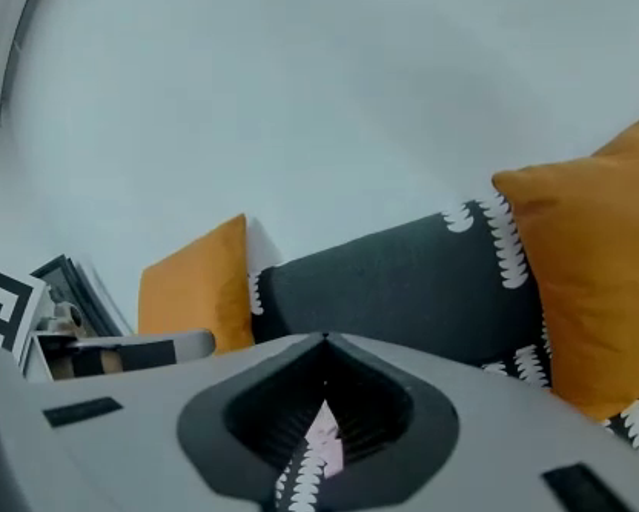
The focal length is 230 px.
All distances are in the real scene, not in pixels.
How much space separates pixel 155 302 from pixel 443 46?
2.477ft

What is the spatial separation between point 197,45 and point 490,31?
2.031 ft

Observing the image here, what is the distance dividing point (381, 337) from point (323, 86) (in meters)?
0.47

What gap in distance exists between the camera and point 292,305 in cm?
47.3

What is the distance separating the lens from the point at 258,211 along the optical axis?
493 mm

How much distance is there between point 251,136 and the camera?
0.43 metres

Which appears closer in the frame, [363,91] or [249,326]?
[363,91]

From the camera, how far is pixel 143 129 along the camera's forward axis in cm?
52.5

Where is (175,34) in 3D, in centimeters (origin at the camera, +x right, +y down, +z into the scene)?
(-38.8, -54.8, 38.3)

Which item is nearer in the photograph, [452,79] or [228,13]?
[452,79]

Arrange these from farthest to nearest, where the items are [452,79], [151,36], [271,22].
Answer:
[151,36], [271,22], [452,79]

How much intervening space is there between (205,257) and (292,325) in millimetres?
222

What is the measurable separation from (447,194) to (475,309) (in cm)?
20.2

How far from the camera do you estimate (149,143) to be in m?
0.53

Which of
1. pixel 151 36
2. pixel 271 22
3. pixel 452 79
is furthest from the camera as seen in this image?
pixel 151 36

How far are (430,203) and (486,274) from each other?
0.495 feet

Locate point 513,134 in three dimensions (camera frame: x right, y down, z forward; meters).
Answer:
(0.322, -0.189, 0.275)

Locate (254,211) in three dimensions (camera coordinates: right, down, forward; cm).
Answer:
(-14.5, -9.6, 49.6)

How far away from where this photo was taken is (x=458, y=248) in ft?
1.09

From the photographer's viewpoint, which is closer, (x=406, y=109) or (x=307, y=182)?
(x=406, y=109)

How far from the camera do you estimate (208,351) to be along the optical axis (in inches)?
6.32

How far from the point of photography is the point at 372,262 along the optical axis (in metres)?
0.40

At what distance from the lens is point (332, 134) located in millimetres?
378
